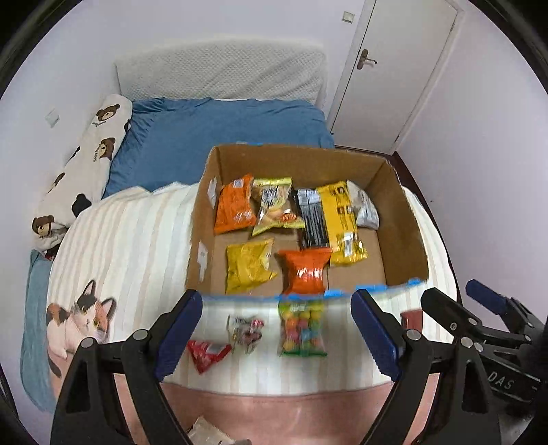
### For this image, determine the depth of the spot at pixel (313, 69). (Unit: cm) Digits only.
114.3

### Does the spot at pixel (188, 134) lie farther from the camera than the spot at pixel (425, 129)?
nope

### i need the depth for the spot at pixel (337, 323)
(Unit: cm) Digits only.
31.0

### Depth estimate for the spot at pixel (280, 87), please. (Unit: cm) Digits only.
126.0

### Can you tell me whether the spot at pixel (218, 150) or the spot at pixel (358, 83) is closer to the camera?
spot at pixel (218, 150)

